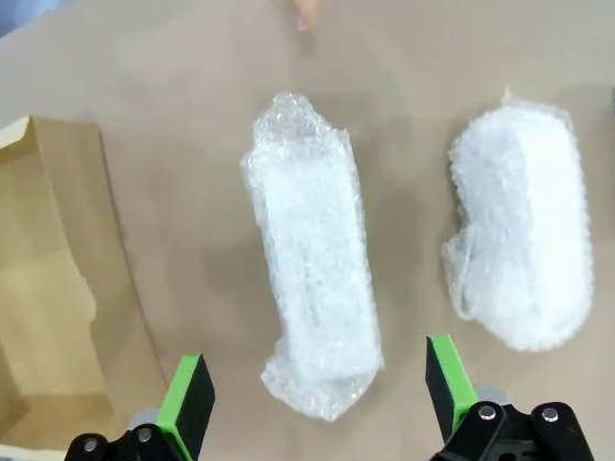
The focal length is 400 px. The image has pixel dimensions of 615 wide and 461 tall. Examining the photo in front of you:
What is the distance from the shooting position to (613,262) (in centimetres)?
29.1

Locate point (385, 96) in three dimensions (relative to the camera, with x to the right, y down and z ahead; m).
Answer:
(0.057, -0.099, 0.277)

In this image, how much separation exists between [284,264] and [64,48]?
0.270 m

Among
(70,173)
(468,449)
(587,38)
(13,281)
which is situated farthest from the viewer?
(13,281)

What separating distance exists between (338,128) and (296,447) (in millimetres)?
271

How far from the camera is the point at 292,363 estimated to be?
8.76 inches

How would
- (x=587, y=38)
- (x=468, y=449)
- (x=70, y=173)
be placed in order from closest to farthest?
1. (x=468, y=449)
2. (x=70, y=173)
3. (x=587, y=38)

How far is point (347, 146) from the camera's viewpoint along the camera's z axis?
0.686ft

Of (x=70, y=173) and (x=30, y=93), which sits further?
(x=30, y=93)

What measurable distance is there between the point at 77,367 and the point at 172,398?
0.266 metres

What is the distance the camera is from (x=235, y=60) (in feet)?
0.900

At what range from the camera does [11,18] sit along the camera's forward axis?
1.089 meters

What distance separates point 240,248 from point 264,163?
103 mm

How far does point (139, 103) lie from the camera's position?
279 millimetres

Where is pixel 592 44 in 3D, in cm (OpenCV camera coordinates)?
(25.7, -17.2, 26.4)

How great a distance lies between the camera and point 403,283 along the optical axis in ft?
0.969

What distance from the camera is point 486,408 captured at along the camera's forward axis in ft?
0.306

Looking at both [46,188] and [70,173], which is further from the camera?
[46,188]

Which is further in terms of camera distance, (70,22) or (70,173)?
(70,22)

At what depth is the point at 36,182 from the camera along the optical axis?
0.285 meters

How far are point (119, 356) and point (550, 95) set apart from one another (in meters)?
0.388

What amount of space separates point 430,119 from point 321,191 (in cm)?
12.5

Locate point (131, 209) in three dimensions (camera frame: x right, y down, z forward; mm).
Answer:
(-137, -17, 290)
